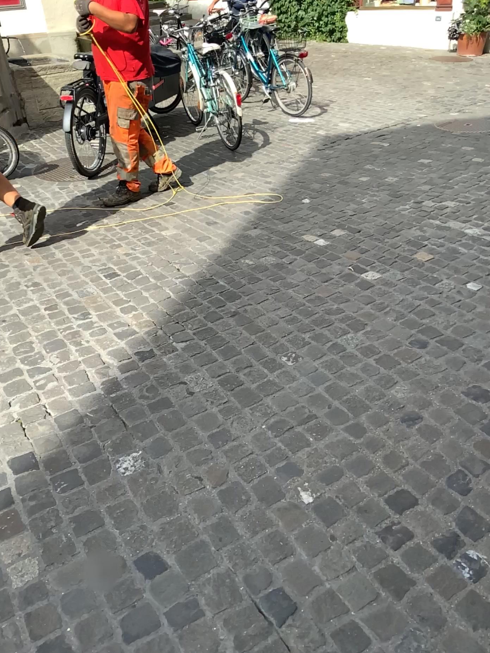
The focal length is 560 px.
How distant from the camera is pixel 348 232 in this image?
360 cm

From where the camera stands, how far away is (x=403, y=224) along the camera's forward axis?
12.1 ft

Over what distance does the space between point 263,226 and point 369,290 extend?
1.06m

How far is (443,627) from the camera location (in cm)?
146

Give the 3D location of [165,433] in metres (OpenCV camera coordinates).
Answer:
(-0.29, 0.40, 2.09)

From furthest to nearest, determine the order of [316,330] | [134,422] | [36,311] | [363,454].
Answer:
1. [36,311]
2. [316,330]
3. [134,422]
4. [363,454]

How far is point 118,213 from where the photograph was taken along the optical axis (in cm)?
411

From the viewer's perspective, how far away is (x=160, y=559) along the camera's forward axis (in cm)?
164

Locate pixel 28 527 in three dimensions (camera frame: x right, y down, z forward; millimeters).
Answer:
(-670, 624, 1743)

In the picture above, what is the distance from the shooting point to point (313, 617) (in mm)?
1487

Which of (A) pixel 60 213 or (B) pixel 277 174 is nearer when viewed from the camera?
(A) pixel 60 213

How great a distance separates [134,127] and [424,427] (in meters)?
3.13

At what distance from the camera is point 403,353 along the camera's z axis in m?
2.46

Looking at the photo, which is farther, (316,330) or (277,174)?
(277,174)

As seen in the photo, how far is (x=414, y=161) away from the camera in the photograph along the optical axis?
4882 mm

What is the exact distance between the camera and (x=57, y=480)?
1.90 metres

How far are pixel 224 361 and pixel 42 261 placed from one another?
1668 millimetres

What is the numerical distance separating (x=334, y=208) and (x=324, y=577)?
288cm

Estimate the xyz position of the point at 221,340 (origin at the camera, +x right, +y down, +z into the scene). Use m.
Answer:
(-0.11, 0.06, 2.59)

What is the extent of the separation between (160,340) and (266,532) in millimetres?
1150

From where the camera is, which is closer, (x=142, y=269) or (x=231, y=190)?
(x=142, y=269)

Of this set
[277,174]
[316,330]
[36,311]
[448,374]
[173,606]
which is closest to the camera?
[173,606]

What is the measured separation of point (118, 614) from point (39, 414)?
0.93 metres
